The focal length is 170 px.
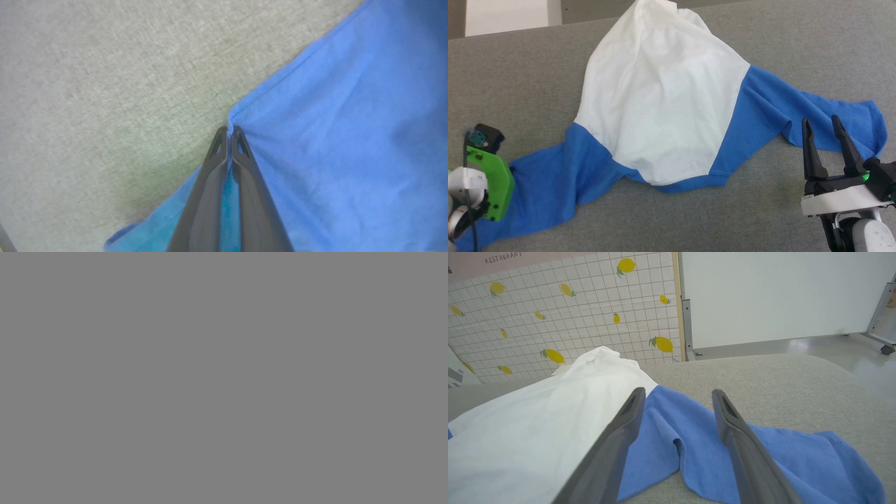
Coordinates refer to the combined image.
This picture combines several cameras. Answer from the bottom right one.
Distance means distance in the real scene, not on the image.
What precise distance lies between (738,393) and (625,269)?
702mm

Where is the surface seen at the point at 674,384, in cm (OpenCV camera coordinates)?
(0.7, 1.4, 31.1)

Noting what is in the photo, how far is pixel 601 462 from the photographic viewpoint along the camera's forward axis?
0.062m

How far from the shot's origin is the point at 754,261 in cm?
83.4

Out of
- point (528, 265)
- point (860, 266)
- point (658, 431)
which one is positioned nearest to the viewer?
point (658, 431)

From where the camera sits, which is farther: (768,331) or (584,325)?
(768,331)

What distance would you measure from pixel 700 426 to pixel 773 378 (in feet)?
0.565

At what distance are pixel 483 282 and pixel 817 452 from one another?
122.6 cm

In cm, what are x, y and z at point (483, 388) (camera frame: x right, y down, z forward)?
(-45.8, 2.8, 40.2)

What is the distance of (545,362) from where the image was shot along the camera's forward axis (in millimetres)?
945

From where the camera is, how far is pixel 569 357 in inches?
36.51

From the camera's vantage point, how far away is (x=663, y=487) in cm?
16.5

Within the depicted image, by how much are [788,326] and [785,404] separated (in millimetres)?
1009

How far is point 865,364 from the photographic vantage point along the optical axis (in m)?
0.877

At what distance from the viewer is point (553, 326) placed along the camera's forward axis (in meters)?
0.835

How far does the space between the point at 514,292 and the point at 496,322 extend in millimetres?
207

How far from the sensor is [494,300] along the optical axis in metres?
0.761

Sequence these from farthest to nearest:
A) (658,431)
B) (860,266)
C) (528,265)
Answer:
(860,266) > (528,265) > (658,431)

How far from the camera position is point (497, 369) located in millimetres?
971

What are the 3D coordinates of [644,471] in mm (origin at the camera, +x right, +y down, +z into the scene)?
(-27, 95, 174)

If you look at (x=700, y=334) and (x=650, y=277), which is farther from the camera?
(x=700, y=334)

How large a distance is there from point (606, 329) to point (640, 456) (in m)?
0.778

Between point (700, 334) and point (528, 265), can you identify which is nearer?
point (528, 265)
